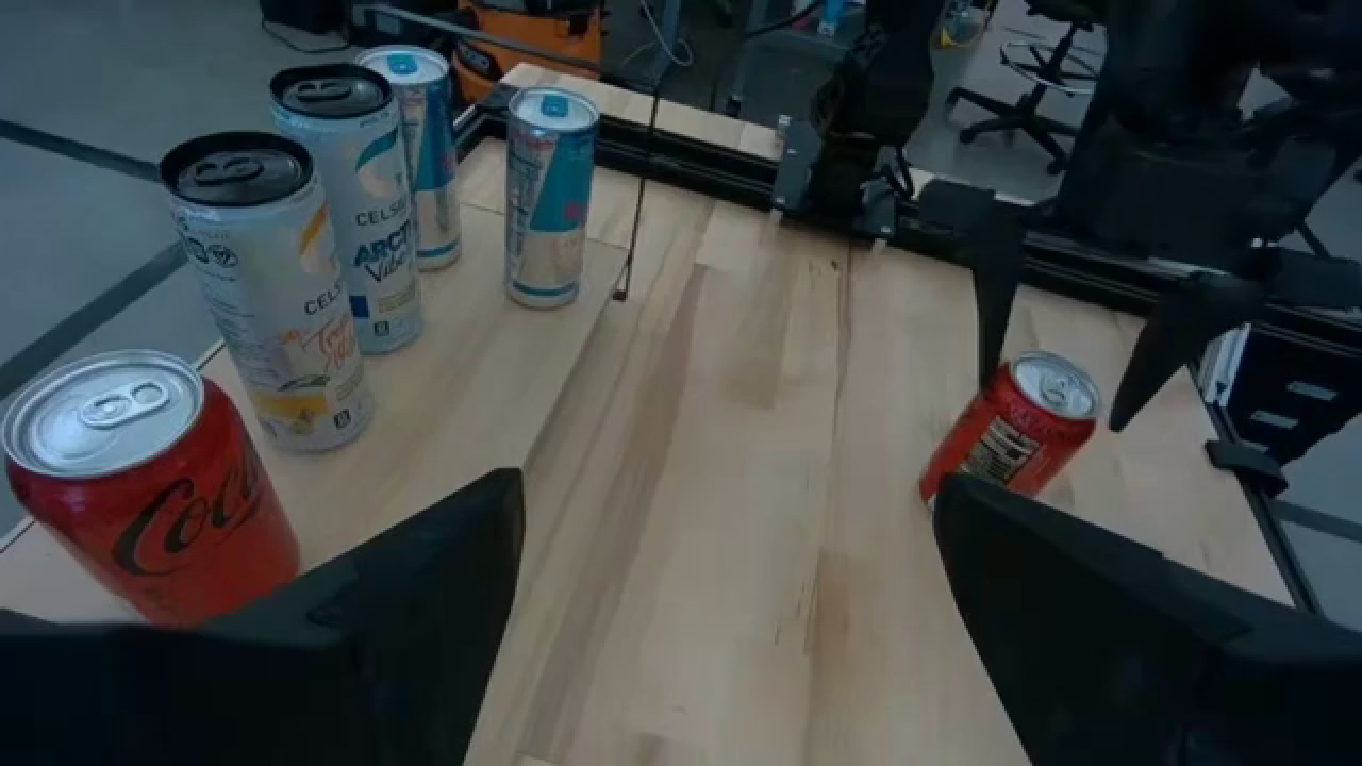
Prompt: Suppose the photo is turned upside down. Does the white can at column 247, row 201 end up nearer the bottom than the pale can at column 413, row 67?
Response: No.

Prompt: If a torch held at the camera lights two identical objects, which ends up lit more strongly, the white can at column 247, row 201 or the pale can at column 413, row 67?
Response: The white can.

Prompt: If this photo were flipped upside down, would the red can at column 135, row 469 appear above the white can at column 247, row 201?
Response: Yes.

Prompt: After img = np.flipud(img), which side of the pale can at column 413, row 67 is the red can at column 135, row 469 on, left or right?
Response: Left.

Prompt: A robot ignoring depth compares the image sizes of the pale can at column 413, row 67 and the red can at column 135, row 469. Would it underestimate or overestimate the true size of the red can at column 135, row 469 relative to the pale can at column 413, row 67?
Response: Overestimate.

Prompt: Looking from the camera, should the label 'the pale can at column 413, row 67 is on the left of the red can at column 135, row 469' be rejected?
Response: Yes.

